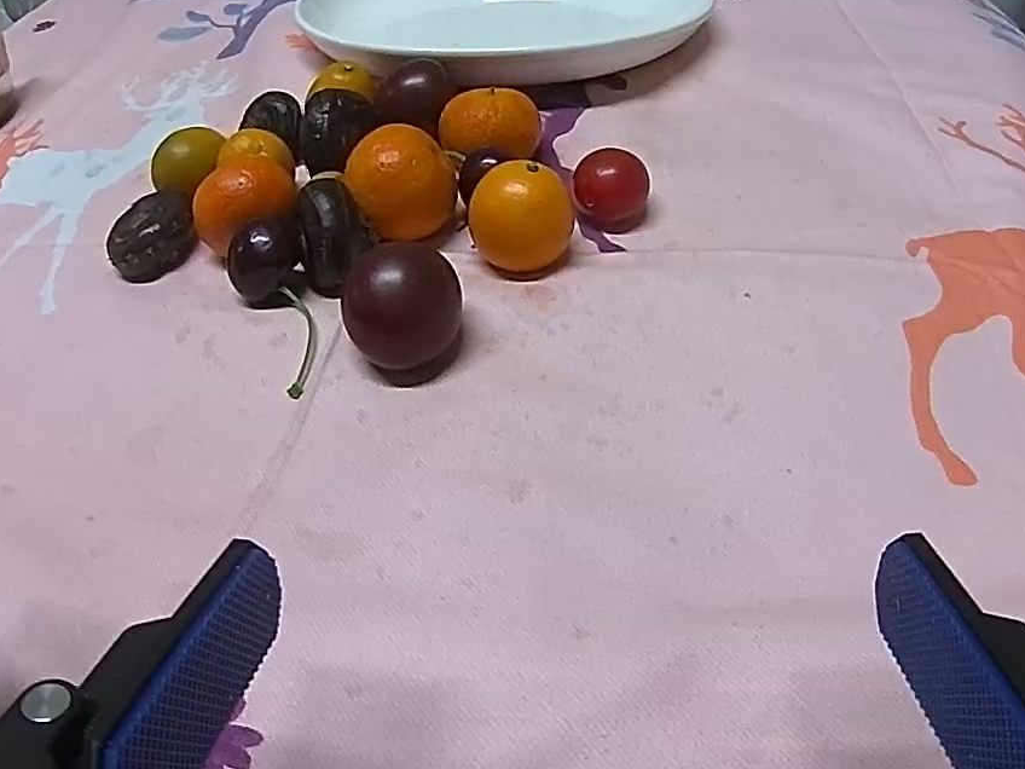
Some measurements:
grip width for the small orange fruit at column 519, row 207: 37 mm
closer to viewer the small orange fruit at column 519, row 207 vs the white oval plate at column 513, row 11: The small orange fruit
